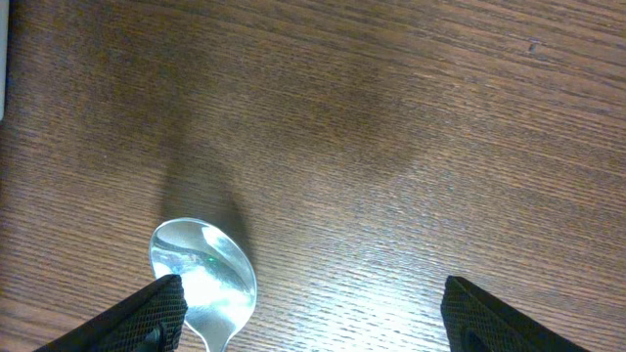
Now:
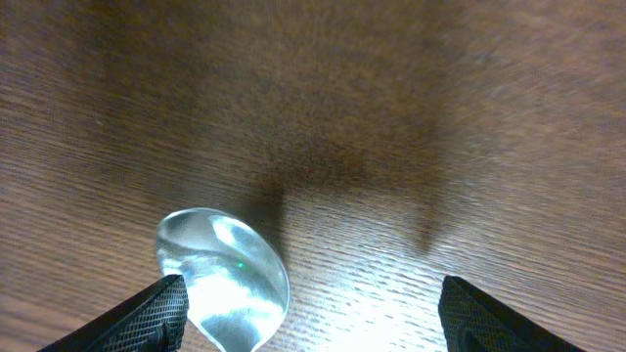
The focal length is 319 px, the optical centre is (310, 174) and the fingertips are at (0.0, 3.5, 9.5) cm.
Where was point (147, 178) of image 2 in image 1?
[143, 199]
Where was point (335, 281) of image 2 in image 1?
[295, 277]
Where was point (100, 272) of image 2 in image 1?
[101, 278]
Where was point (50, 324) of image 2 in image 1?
[56, 325]
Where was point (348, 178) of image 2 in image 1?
[300, 194]
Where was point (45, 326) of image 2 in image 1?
[51, 327]
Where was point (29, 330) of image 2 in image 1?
[37, 331]
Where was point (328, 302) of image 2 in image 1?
[289, 296]
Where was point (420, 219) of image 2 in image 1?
[358, 225]
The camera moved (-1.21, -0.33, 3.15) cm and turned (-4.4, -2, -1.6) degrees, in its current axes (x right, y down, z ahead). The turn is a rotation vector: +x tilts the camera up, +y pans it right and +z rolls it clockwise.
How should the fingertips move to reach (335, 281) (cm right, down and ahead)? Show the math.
Match in image 1: (295, 277)
Lens distortion: small
Without the rotation = (295, 277) rotated by (4.4, 2, 1.6) degrees = (304, 250)
Parallax in x = 304 − 335 = -31 px
Pixels from centre = 304 − 310 = -6 px
Depth = (focal length × move right − pixels from centre × move ahead) / parallax = (319 × (-1.21) − (-6) × 3.15) / (-31) = (-385.99 − (-18.9)) / (-31) = -367.09 / (-31) = 11.8 cm
Right of the camera = (x − centre x) × depth / focal length = (335 − 310) × 11.8 / 319 = 0.9 cm
Down from the camera = (y − centre y) × depth / focal length = (281 − 174) × 11.8 / 319 = 4.0 cm
Offset = (right, down, depth) − fingertips = (0.9, 4.0, 11.8) − (0.0, 3.5, 9.5) = (0.9, 0.5, 2.3) cm
If I closed now, would that point be between the fingertips? no
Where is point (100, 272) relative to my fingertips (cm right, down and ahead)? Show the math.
Match in image 1: (101, 278)
Lens distortion: small
Without the rotation = (101, 278) rotated by (4.4, 2, 1.6) degrees = (118, 244)
Parallax in y = 244 − 272 = -28 px
Pixels from centre = 244 − 174 = 70 px
Depth = (focal length × move down − pixels from centre × move ahead) / parallax = (319 × (-0.33) − 70 × 3.15) / (-28) = (-105.27 − 220.5) / (-28) = -325.77 / (-28) = 11.6 cm
Right of the camera = (x − centre x) × depth / focal length = (100 − 310) × 11.6 / 319 = -7.6 cm
Down from the camera = (y − centre y) × depth / focal length = (272 − 174) × 11.6 / 319 = 3.6 cm
Offset = (right, down, depth) − fingertips = (-7.6, 3.6, 11.6) − (0.0, 3.5, 9.5) = (-7.6, 0.1, 2.1) cm
If I closed now, would that point be between the fingertips? no
